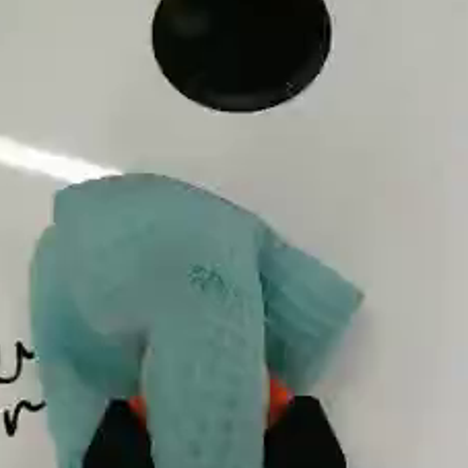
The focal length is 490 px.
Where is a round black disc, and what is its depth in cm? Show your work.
Location: (240, 27)
Edge pixels: (153, 34), (330, 34)
Size in pixels = 330 - 153 = 177 px
Actual size: about 8.9 cm
Depth = focal length * actual size / size in pixels = 490 * 8.9 / 177 = 24.6 cm
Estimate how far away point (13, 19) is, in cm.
25.5
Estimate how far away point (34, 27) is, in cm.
25.3
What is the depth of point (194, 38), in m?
0.248
